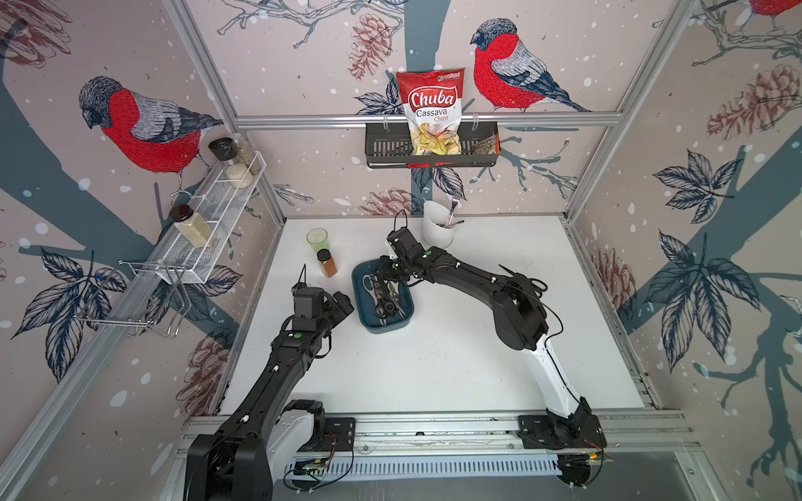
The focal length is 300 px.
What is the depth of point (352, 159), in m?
1.095
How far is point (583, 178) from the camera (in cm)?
113.2
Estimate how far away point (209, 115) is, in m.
0.853
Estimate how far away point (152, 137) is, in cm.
68.6
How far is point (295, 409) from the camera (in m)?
0.646
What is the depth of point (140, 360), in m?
0.643
